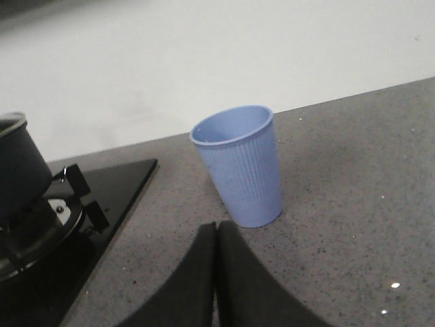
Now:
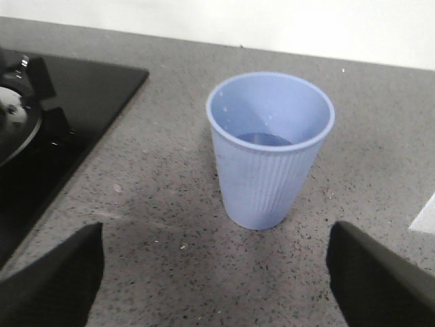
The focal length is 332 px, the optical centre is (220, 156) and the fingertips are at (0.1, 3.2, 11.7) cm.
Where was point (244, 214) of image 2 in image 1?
[244, 211]
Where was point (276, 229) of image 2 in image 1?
[276, 222]
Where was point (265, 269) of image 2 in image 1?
[272, 247]
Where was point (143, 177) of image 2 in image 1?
[167, 221]
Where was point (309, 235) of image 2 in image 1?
[302, 217]
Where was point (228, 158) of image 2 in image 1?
[213, 163]
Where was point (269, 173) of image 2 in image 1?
[243, 161]
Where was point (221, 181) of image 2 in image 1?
[220, 191]
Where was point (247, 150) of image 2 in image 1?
[220, 147]
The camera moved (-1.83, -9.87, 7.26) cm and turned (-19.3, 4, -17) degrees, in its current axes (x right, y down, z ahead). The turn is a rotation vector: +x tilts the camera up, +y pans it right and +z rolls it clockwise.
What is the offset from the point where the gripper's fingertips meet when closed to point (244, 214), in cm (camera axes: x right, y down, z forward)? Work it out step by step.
Match in image 1: (244, 211)
Lens distortion: small
Corrected for the turn = (244, 211) rotated by (19.3, -4, 17) degrees = (220, 101)
Parallax in y = 101 − 214 = -113 px
Pixels from centre = 101 − 156 = -55 px
Depth = (focal length × move down − pixels from centre × move ahead) ÷ parallax = (332 × (-9.87) − (-55) × 7.26) ÷ (-113) = (-3276.84 − (-399.3)) ÷ (-113) = -2877.54 ÷ (-113) = 25.5 cm
Right of the camera = (x − centre x) × depth ÷ focal length = (244 − 220) × 25.5 ÷ 332 = 1.8 cm
Down from the camera = (y − centre y) × depth ÷ focal length = (214 − 156) × 25.5 ÷ 332 = 4.5 cm
From the fingertips = (right, down, depth) − fingertips = (1.8, 4.5, 25.5) − (0.1, 3.2, 11.7) = (1.7, 1.3, 13.8) cm
If I closed now, would that point be between the fingertips? no
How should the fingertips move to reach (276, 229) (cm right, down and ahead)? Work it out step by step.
Match in image 1: (276, 222)
Lens distortion: small
Corrected for the turn = (276, 222) rotated by (19.3, -4, 17) degrees = (247, 120)
Parallax in y = 120 − 229 = -109 px
Pixels from centre = 120 − 156 = -36 px
Depth = (focal length × move down − pixels from centre × move ahead) ÷ parallax = (332 × (-9.87) − (-36) × 7.26) ÷ (-109) = (-3276.84 − (-261.36)) ÷ (-109) = -3015.48 ÷ (-109) = 27.7 cm
Right of the camera = (x − centre x) × depth ÷ focal length = (276 − 220) × 27.7 ÷ 332 = 4.7 cm
Down from the camera = (y − centre y) × depth ÷ focal length = (229 − 156) × 27.7 ÷ 332 = 6.1 cm
From the fingertips = (right, down, depth) − fingertips = (4.7, 6.1, 27.7) − (0.1, 3.2, 11.7) = (4.6, 2.9, 16.0) cm
If I closed now, would that point be between the fingertips? no
